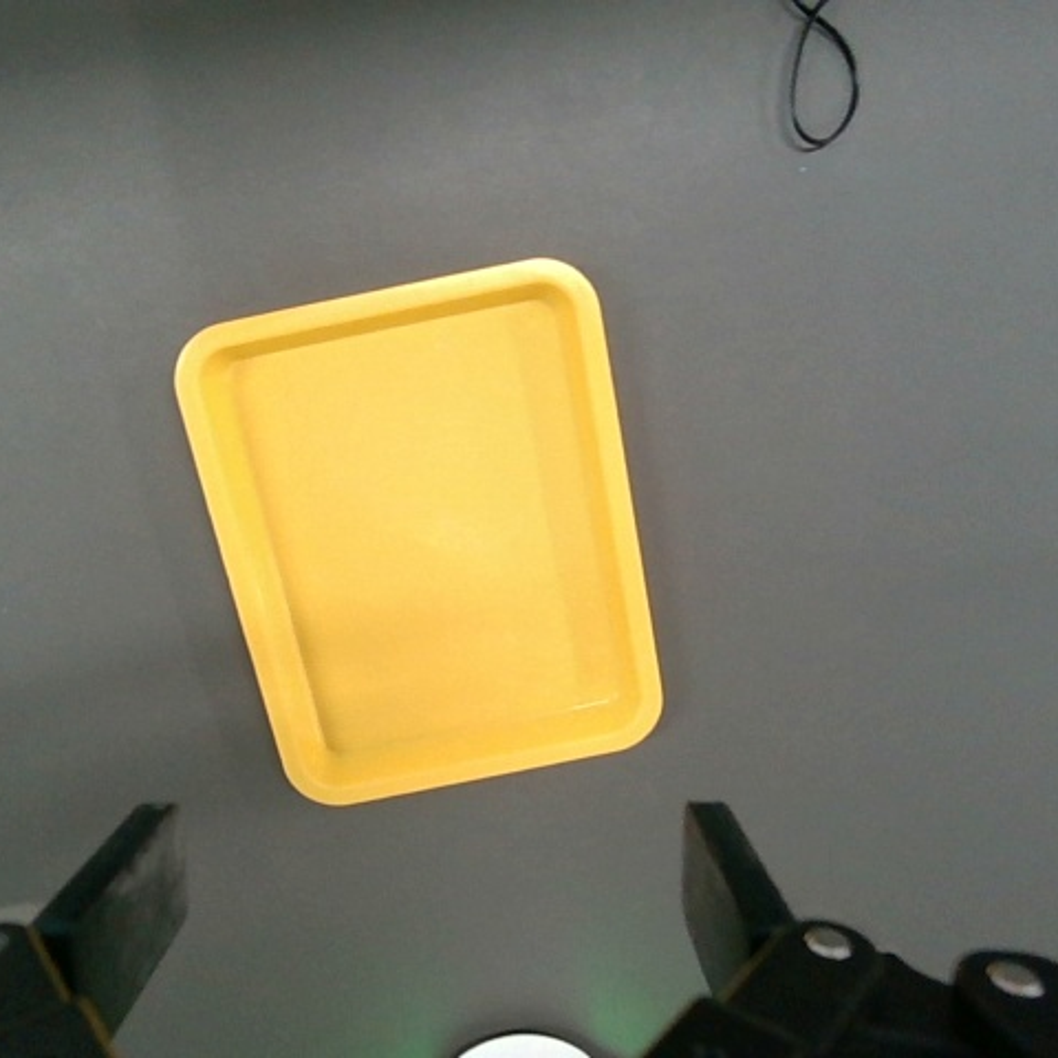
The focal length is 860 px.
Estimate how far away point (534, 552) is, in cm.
58.4
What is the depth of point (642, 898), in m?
0.653
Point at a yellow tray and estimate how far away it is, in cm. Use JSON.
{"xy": [212, 408], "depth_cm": 53.4}
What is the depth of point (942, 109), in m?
0.527
